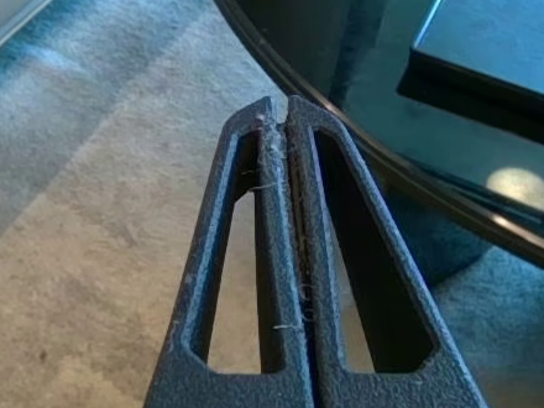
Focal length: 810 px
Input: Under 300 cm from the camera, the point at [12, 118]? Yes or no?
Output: yes
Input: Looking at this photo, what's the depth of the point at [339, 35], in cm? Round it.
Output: 60 cm
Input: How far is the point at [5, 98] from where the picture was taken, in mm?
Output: 1169 mm
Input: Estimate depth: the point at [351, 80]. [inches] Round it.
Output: 22 in
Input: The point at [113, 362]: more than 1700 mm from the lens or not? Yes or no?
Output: no
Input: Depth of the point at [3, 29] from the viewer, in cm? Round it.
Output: 105 cm
